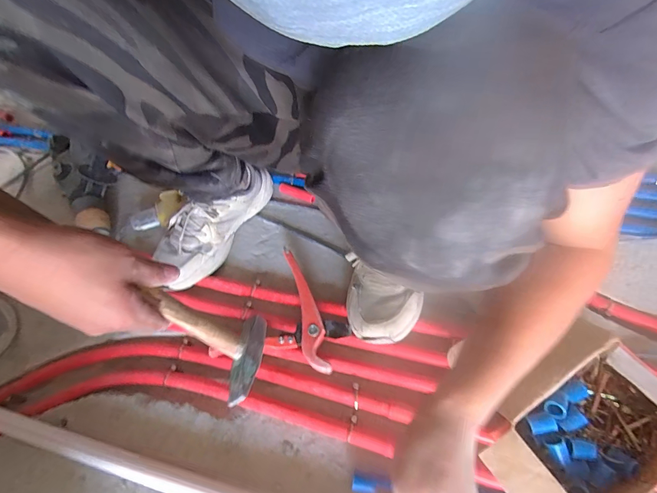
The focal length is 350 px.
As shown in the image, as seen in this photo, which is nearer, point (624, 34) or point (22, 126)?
point (624, 34)

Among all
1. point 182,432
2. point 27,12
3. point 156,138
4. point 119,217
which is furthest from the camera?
point 119,217

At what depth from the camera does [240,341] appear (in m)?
0.377

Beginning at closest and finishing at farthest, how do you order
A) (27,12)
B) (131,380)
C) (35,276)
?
1. (27,12)
2. (35,276)
3. (131,380)

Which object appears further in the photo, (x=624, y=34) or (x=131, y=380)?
(x=131, y=380)

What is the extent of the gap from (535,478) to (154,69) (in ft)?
1.695

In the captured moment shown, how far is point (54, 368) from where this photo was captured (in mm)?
560

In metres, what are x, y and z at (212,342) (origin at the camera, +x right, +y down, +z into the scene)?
(-0.120, 0.100, 0.359)

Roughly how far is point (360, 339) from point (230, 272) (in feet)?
0.898

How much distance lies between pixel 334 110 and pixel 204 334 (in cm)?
28.5

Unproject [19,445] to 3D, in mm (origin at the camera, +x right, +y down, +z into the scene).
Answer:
(-427, 275, 480)

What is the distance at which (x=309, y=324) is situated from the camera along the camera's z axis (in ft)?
1.668

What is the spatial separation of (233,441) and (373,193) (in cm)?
45.1

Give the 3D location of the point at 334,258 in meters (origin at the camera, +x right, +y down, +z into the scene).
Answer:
(0.011, 0.022, 0.619)

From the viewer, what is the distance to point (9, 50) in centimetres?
22.4

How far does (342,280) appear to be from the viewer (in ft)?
1.920

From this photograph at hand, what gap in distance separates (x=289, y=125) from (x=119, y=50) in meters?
0.182

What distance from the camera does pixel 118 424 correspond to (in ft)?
1.596

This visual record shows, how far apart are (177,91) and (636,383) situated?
54.4 centimetres

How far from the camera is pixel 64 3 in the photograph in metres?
0.214

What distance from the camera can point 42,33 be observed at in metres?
0.219

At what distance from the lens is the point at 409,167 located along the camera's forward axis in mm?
132
